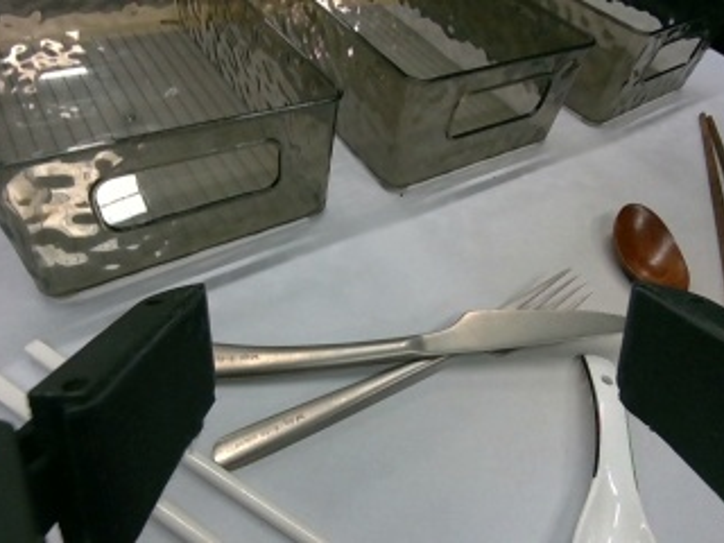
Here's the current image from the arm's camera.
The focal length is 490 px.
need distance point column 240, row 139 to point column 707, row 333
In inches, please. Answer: 7.5
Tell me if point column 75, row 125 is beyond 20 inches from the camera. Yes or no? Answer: no
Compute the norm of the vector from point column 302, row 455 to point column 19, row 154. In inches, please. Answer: 9.4
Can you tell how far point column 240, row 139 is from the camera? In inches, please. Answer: 8.6
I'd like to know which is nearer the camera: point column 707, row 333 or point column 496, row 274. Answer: point column 707, row 333
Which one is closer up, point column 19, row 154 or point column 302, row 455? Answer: point column 302, row 455
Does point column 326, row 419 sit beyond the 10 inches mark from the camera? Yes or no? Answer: no
